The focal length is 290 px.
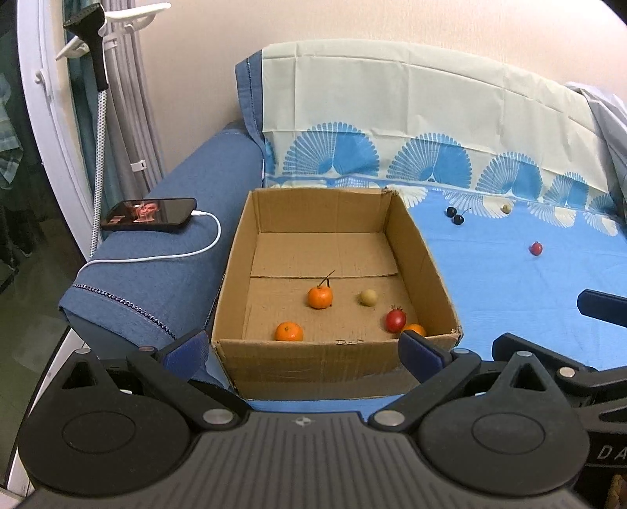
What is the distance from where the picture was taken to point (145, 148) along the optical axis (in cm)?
90.3

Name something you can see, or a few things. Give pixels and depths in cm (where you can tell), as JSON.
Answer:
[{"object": "red tomato", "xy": [395, 319], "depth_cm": 40.4}, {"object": "cardboard box", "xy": [313, 366], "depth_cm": 31.2}, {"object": "pale fruit", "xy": [368, 296], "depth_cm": 45.2}, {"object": "orange fruit", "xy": [414, 329]}]

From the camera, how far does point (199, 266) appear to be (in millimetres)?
399

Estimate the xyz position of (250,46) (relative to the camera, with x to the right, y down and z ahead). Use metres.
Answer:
(-0.180, -0.702, 0.751)

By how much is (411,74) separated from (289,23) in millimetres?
416

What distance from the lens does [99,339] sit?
0.955 feet

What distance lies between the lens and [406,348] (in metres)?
0.127

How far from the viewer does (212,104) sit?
899mm

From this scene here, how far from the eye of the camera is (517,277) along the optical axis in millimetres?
521

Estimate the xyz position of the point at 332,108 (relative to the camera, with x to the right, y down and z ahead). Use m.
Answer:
(0.072, -0.417, 0.714)

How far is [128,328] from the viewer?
279 millimetres

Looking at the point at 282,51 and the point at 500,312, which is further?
the point at 282,51

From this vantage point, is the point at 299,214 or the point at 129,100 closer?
the point at 299,214

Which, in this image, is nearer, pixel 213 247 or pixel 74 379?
pixel 74 379

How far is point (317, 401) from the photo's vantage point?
368 millimetres

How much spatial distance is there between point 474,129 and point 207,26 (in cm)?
91.8

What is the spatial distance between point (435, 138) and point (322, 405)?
0.743 m

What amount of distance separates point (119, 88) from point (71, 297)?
656 millimetres
